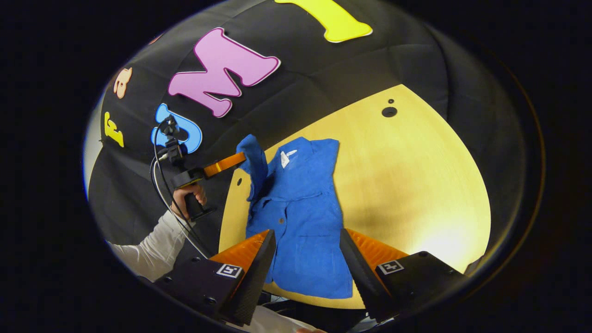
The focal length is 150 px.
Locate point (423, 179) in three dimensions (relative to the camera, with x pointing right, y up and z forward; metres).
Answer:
(0.274, -0.023, 0.232)

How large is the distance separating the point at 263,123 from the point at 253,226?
474 mm

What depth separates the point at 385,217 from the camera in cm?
25.9

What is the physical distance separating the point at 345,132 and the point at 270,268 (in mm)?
550

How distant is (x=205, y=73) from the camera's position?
0.969ft

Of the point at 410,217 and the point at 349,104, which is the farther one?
the point at 349,104

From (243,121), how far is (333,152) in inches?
15.09

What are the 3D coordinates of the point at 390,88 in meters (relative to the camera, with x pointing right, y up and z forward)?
(0.355, 0.353, 0.398)

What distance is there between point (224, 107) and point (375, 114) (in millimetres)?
528

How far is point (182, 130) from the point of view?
0.511 m

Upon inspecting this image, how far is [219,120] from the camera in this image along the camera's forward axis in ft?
1.687

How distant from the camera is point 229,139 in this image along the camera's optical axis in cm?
64.7

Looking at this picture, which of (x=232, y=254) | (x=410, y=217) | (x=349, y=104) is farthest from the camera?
(x=349, y=104)

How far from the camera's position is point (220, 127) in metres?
0.552

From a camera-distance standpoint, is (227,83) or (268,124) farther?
(268,124)

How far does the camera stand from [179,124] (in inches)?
18.51

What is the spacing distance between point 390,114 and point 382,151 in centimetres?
16.3

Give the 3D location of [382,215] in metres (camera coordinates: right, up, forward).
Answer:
(0.183, -0.111, 0.266)

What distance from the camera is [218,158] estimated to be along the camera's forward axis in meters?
0.797

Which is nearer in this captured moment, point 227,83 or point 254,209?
point 227,83

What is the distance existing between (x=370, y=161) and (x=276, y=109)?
38.6cm

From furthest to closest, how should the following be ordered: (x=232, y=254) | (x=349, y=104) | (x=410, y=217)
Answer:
1. (x=349, y=104)
2. (x=410, y=217)
3. (x=232, y=254)

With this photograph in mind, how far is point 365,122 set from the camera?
41.9 centimetres
